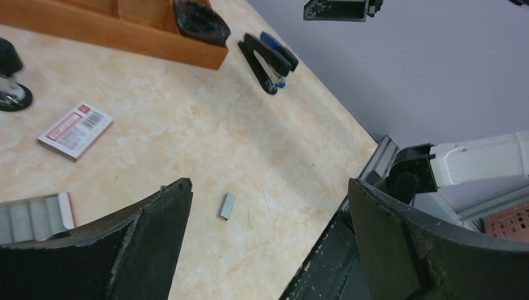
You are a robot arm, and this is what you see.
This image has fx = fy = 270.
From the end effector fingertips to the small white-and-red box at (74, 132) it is 0.26 m.
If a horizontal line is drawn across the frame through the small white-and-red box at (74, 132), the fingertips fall below it.
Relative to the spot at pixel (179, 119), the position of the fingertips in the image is lower.
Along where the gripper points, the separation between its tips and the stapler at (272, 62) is 0.41 m.
